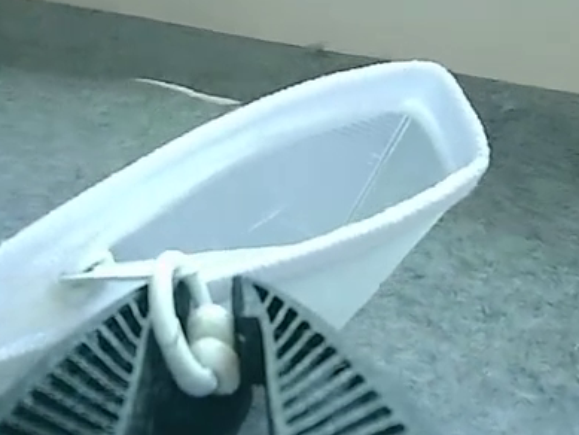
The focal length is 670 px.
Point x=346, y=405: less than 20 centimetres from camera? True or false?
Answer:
true
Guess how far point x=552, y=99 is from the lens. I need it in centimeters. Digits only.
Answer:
45
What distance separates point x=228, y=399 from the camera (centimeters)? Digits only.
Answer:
12
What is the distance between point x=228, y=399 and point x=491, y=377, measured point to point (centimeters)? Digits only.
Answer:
22
